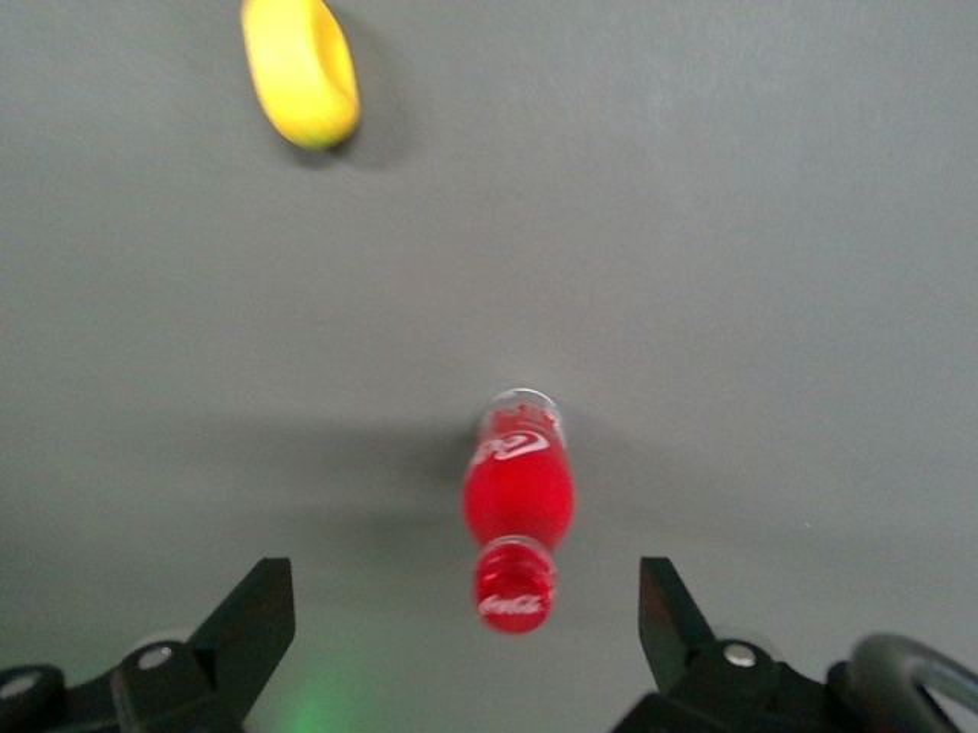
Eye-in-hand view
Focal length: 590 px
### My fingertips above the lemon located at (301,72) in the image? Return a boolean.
False.

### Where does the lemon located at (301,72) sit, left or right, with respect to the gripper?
Going by the photo, left.

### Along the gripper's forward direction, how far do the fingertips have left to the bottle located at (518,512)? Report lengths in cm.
8.5 centimeters more.

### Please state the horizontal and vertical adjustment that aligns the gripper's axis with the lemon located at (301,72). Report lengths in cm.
Shift 8.5 centimeters to the left and 17.8 centimeters up.

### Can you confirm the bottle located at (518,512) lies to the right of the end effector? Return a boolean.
True

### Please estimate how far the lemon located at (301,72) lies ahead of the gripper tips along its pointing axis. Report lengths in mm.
151 millimeters more.

